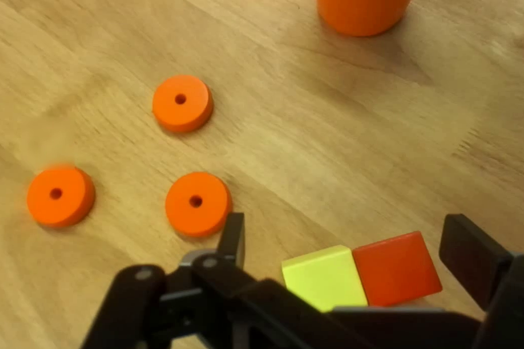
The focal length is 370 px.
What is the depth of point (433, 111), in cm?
22.2
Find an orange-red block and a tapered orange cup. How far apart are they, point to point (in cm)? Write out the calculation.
Orange-red block: at (398, 275), depth ≈ 16.9 cm
Tapered orange cup: at (360, 18), depth ≈ 21.7 cm
Offset in the image plane ≈ 13.9 cm
Depth offset = 21.7 − 16.9 = 4.8 cm
Total distance = √(offset in the image plane² + depth offset²) = √(13.9² + 4.8²) = 14.7 cm
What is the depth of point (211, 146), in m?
0.23
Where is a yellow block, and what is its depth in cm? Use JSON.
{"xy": [319, 273], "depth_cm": 17.4}
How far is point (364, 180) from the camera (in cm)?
21.3
